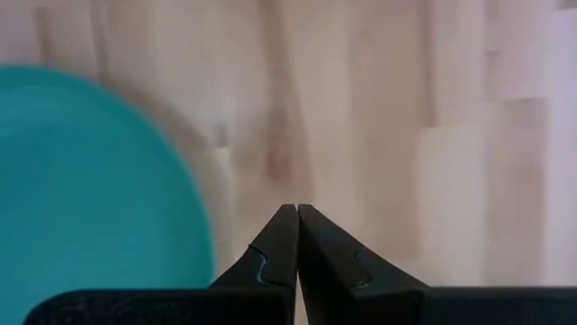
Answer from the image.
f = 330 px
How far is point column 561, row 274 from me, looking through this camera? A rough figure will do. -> 25 cm
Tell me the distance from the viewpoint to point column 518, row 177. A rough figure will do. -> 24 cm
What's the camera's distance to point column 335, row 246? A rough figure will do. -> 8 cm
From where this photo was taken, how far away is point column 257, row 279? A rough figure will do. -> 6 cm
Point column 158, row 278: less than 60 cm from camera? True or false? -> True
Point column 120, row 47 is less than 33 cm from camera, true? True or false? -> True
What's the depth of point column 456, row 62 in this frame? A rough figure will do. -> 23 cm
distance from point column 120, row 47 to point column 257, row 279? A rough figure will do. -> 23 cm
